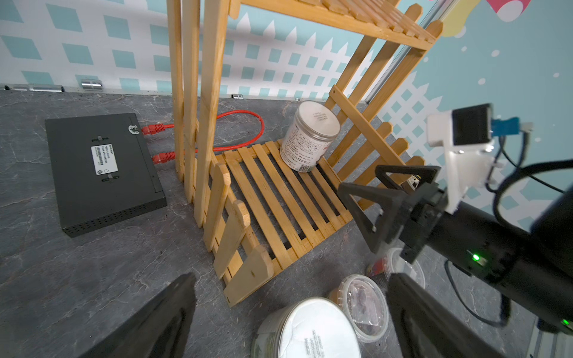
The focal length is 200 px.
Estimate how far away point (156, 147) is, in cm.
33.0
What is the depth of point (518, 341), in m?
0.40
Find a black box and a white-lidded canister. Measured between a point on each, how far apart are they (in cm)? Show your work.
Black box: pixel (104, 193), depth: about 24.4 cm
White-lidded canister: pixel (315, 127), depth: about 33.5 cm
Gap in the image plane: about 28.6 cm
Depth gap = 33.5 - 24.4 = 9.1 cm
Straight-line distance = sqrt(gap in the image plane^2 + depth gap^2) = sqrt(28.6^2 + 9.1^2) = 30.0 cm
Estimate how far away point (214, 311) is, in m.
0.24
